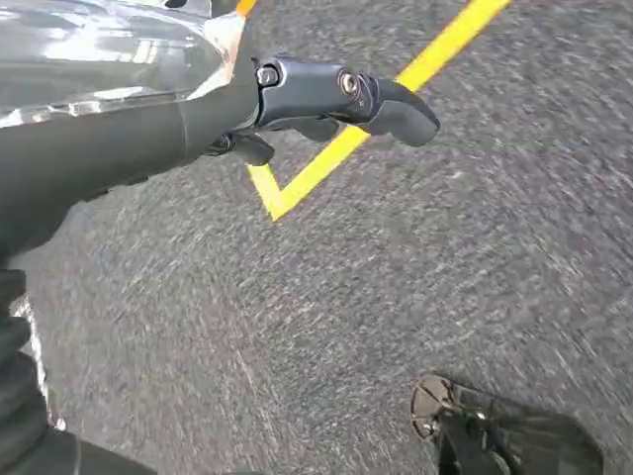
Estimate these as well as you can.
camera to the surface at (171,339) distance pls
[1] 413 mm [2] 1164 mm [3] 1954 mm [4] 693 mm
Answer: 4
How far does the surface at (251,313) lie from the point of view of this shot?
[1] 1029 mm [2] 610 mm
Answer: 2
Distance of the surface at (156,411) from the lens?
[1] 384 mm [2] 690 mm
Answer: 2
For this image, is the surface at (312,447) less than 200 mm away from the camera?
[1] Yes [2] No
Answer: 2
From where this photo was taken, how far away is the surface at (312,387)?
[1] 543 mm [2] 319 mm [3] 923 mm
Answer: 1
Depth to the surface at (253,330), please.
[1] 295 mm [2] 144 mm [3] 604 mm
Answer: 3
